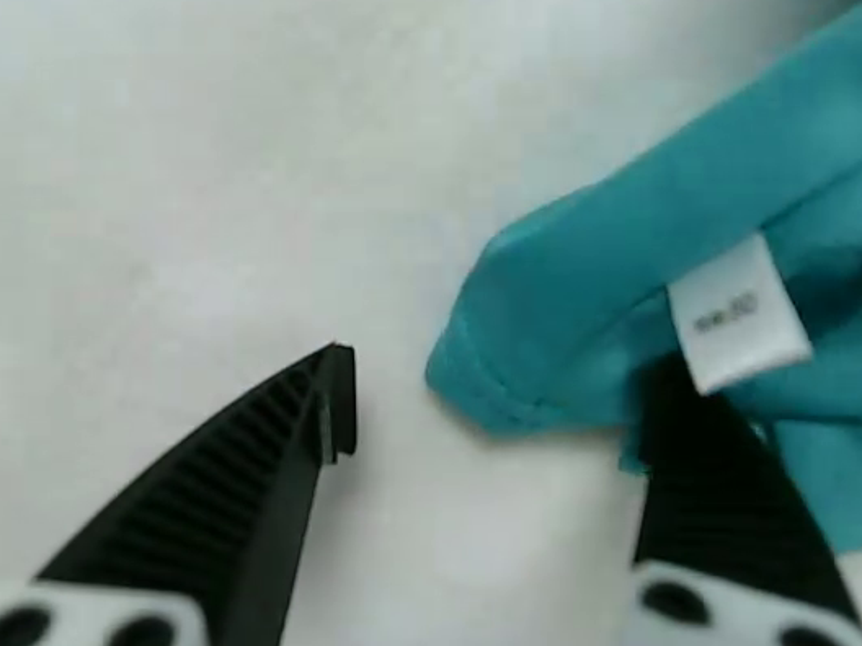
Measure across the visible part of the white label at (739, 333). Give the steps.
Physical span ≈ 1.7 cm
Edges: (710, 261), (756, 373)
Apparent span = √((756 − 710)² + (373 − 261)²) = 121 px
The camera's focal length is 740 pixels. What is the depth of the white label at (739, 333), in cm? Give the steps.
Depth = focal length × physical span / apparent span = 740 × 1.7 / 121 = 10.4 cm
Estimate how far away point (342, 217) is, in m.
0.139
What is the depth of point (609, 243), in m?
0.109
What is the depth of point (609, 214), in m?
0.109
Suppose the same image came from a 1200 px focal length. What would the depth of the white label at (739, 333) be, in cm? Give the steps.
Depth = focal length × physical span / apparent span = 1200 × 1.7 / 121 = 16.9 cm
